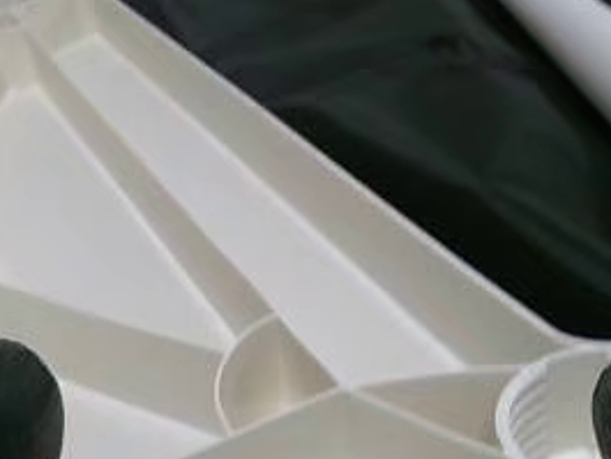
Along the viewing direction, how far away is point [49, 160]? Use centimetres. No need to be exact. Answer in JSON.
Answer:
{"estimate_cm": 42}
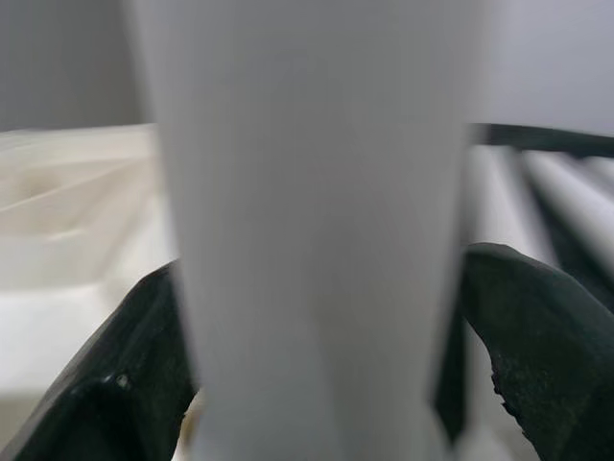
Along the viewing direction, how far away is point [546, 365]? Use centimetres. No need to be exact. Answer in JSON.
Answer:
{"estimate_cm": 6}
